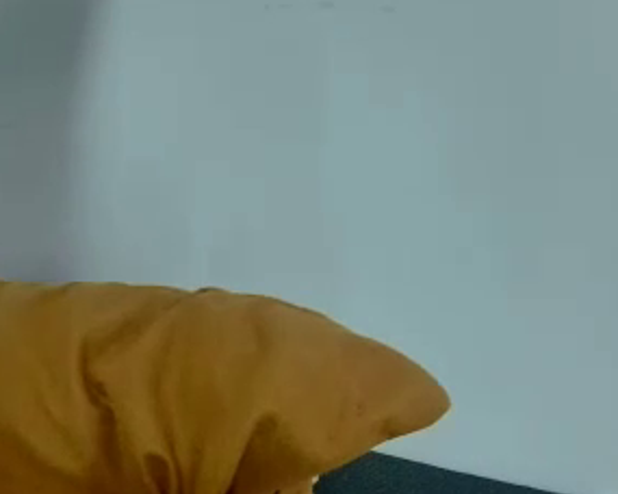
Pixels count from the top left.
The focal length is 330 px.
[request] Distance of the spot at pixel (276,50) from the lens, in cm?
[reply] Looks like 25.3 cm.
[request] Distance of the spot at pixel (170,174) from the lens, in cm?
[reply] Looks like 27.2 cm.
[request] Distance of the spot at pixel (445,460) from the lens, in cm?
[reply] Looks like 27.7 cm.
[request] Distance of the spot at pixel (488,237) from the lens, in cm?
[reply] Looks like 25.5 cm.
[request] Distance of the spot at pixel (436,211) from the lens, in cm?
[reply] Looks like 25.7 cm.
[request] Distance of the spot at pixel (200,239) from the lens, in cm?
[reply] Looks like 27.7 cm.
